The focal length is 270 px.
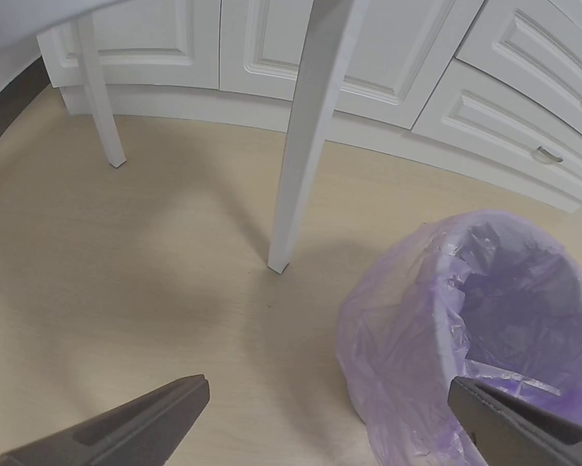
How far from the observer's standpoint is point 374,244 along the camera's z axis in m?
0.448

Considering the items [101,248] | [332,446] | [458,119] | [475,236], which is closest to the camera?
[475,236]

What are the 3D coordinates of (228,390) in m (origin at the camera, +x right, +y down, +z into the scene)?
(-0.082, 0.192, 0.297)

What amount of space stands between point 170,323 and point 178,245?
4.63 inches

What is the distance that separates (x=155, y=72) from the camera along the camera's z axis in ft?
1.466

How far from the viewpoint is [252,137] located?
551 millimetres

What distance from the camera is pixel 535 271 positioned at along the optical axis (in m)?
0.185

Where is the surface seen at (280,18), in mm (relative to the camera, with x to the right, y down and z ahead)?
(-26, -348, 368)

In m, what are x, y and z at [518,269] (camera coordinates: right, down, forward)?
(0.208, 0.031, 0.190)

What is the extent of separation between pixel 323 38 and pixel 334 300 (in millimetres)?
329

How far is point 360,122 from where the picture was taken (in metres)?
0.532

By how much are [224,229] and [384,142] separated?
40.2cm

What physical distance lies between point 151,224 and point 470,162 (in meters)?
0.712

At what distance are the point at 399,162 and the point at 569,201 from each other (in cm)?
68.4

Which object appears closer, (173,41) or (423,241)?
(423,241)

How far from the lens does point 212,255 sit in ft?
1.289

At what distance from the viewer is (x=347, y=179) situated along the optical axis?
0.525 m

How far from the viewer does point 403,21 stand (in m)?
0.344

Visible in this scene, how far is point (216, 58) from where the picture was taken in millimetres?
432

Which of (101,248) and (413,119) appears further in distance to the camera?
(413,119)

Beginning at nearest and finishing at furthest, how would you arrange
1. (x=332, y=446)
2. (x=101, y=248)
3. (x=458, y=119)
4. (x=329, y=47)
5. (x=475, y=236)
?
(x=329, y=47)
(x=475, y=236)
(x=332, y=446)
(x=101, y=248)
(x=458, y=119)

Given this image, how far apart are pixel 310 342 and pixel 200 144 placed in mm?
423

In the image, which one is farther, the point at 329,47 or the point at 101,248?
the point at 101,248
